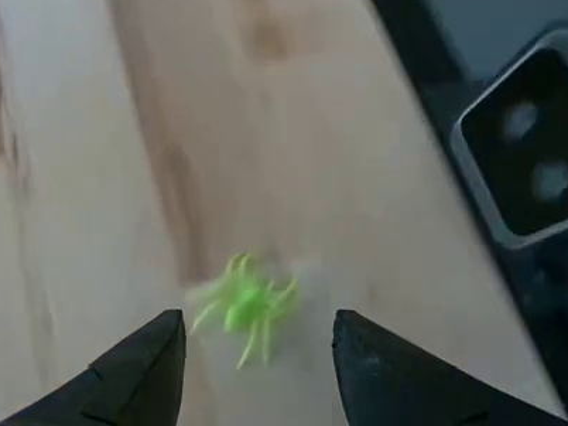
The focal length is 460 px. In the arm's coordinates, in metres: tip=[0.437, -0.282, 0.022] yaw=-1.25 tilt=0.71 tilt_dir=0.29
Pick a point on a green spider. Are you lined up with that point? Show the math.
Green spider: pixel (245, 293)
Spot straight below the gripper: (254, 351)
Gap right in the picture ≈ -0.002 m
Gap up in the picture ≈ 0.017 m
Picture right, in the arm's axes = (cos(yaw), sin(yaw)) = (cos(-1.25), sin(-1.25)) = (0.315, -0.949)
Picture up, in the arm's axes = (-sin(yaw), cos(yaw)) = (0.949, 0.315)
Move = gap right × picture right + gap up × picture up = -0.002 × (0.315, -0.949) + 0.017 × (0.949, 0.315) = (0.016, 0.007) m
Target = tip + move = (0.437, -0.282) + (0.016, 0.007) = (0.453, -0.275) m
Length of the move = √(0.016² + 0.007²) = 0.017 m
Lined up (within 0.02 m)? 0.017 < 0.02, so yes
